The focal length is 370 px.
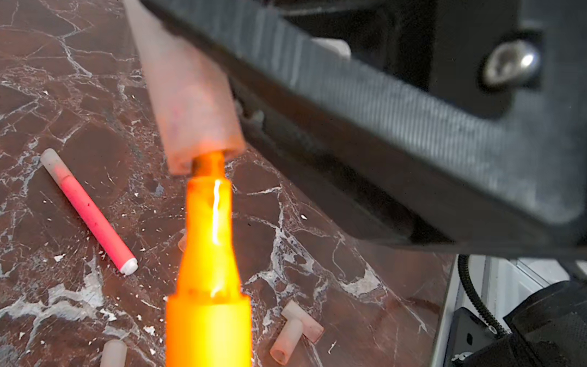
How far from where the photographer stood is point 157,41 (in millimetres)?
66

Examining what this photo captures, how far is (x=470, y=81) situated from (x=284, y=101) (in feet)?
0.111

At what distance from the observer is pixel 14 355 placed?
0.188 meters

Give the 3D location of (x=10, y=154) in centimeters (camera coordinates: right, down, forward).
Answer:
(-25.0, -2.5, 28.0)

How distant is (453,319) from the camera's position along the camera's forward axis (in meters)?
0.444

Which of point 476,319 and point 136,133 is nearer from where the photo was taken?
point 136,133

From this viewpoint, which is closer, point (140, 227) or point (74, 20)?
point (140, 227)

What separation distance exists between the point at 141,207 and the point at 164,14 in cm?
29.1

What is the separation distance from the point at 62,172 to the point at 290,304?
0.229 meters

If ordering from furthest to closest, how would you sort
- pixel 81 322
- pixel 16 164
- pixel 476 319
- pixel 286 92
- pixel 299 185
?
1. pixel 476 319
2. pixel 16 164
3. pixel 81 322
4. pixel 299 185
5. pixel 286 92

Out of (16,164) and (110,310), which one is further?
(16,164)

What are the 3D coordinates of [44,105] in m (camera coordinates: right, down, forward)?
(-0.260, -0.078, 0.343)

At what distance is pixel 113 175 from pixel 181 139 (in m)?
0.305

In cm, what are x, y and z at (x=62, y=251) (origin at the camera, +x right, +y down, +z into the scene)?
(-17.8, 4.9, 24.9)

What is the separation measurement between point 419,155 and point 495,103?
16 millimetres

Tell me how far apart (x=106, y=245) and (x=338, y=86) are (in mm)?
260

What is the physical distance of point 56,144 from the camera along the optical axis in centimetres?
31.8

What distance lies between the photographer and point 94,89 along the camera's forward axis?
15.93 inches

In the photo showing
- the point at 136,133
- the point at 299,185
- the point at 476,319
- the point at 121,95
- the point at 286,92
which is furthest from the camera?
the point at 476,319

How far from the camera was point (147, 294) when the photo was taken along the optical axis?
265 mm

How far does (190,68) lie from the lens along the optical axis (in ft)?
0.220

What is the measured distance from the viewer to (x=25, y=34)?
1.336 ft

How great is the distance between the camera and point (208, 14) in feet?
0.203
